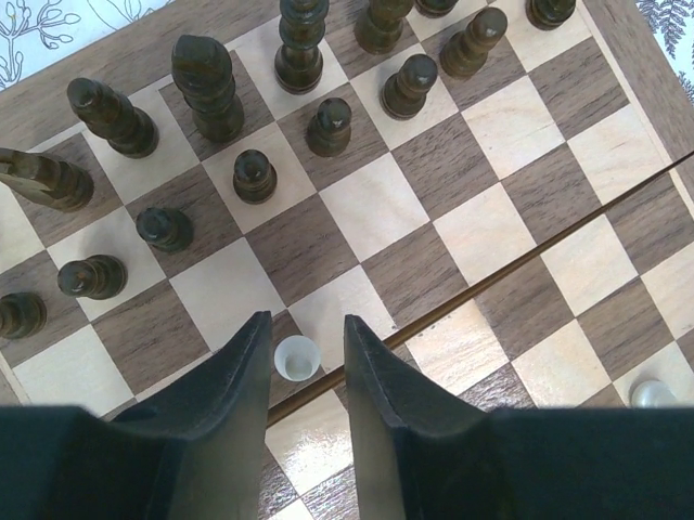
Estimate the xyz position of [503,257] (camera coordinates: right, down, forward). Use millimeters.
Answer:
(58, -1, 177)

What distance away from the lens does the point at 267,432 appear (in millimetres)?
163

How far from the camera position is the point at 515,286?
17.8cm

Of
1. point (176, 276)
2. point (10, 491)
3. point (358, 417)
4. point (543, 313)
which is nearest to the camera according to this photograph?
point (10, 491)

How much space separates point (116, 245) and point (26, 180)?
4.0cm

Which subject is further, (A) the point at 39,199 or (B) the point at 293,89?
(B) the point at 293,89

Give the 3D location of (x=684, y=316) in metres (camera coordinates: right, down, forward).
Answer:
(0.132, 0.022, 0.189)

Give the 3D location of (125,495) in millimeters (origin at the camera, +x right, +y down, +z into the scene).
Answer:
(-21, 22, 42)

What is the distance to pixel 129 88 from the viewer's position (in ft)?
0.521

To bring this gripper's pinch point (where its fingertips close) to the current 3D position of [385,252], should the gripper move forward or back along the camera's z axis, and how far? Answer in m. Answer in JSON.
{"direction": "forward", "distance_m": 0.022}

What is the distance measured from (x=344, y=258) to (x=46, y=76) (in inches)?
4.81

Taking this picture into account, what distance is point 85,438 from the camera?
0.035 metres

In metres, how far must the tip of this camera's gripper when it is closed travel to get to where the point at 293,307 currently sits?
0.019

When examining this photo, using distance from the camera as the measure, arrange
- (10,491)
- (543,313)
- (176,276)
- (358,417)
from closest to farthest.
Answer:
(10,491)
(358,417)
(176,276)
(543,313)

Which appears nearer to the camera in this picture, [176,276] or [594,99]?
[176,276]

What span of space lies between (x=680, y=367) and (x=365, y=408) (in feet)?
0.520

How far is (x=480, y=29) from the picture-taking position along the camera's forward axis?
0.152m

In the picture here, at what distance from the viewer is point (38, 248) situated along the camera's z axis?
0.502 feet

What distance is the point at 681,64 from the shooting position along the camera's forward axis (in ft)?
0.719

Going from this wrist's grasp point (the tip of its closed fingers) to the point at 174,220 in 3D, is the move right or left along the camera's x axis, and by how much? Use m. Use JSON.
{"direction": "left", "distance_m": 0.042}

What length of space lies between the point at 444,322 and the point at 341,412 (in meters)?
0.050

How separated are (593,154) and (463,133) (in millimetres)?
52

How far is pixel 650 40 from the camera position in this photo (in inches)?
7.40

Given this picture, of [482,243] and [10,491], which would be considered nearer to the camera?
[10,491]

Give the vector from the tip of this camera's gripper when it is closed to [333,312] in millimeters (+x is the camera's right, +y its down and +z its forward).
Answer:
(7, -1, 19)

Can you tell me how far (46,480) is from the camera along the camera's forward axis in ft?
0.097

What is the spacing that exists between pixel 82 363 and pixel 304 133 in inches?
4.40
